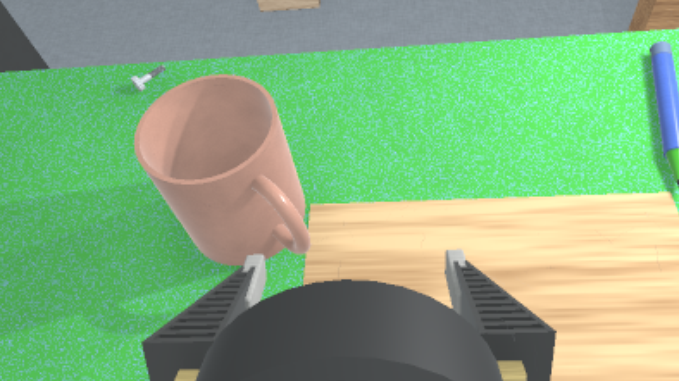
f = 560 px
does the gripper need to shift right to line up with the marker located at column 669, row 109 Yep
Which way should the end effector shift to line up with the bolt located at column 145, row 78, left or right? Left
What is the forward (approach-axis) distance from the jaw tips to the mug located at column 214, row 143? Approx. 8.5in
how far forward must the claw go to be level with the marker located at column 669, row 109 Approx. 9.5in
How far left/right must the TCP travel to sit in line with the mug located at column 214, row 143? Left 4.2in
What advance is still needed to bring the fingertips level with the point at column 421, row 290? Approx. 5.6in
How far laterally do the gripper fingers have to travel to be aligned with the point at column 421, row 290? Right 1.5in
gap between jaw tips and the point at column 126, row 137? Approx. 13.7in
